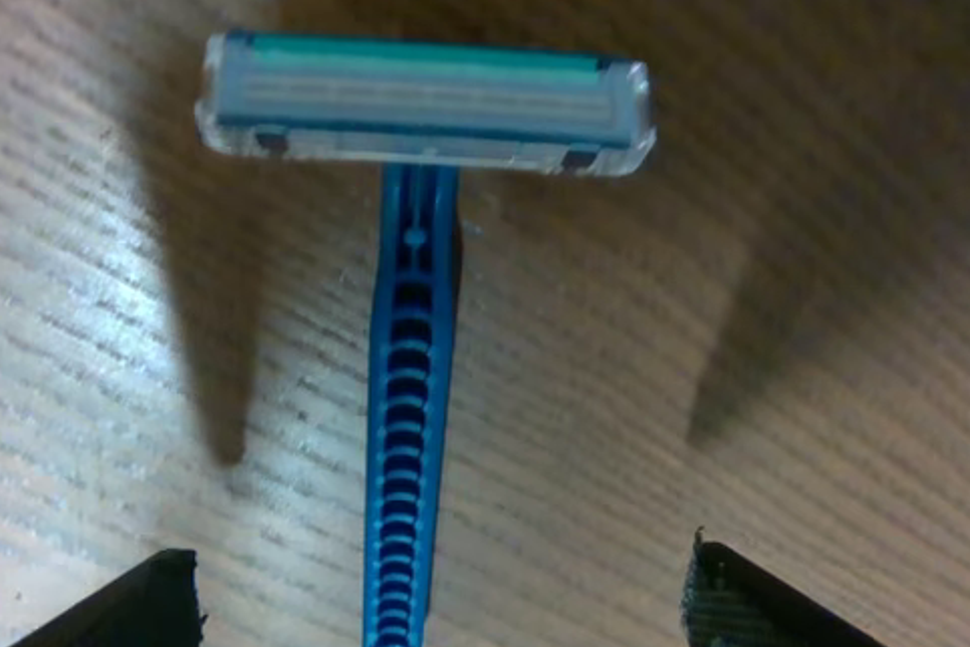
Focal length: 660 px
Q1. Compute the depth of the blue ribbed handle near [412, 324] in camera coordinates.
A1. It's roughly 8.8 centimeters from the lens.

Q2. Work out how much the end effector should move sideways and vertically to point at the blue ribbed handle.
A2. That's 0.1 centimeters to the left and 3.6 centimeters up.

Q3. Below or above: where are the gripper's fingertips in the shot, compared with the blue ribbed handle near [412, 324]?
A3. The gripper's fingertips appear below the blue ribbed handle near [412, 324] in the shot.

